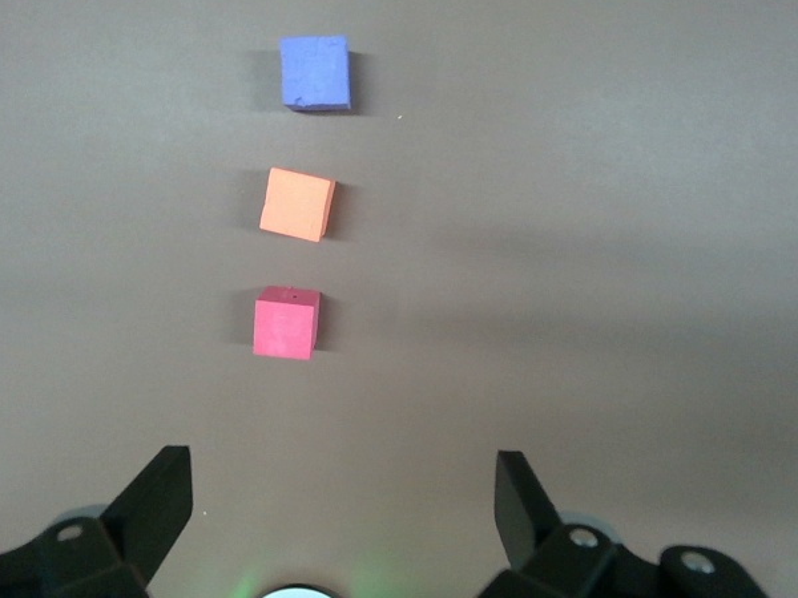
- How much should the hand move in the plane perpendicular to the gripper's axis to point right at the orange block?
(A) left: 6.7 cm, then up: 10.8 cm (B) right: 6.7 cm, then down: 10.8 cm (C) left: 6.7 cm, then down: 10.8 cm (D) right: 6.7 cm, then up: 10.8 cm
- (A)
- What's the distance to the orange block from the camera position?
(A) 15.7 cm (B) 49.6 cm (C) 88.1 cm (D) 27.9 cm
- (B)
